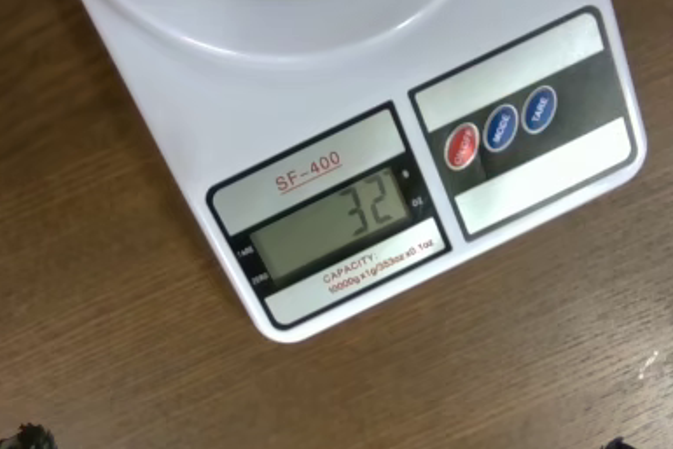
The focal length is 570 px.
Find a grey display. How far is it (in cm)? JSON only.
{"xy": [362, 208], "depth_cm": 19.0}
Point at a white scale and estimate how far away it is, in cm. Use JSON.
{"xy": [390, 110], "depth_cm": 18.3}
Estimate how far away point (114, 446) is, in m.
0.216
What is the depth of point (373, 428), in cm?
22.4
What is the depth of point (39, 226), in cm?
20.1
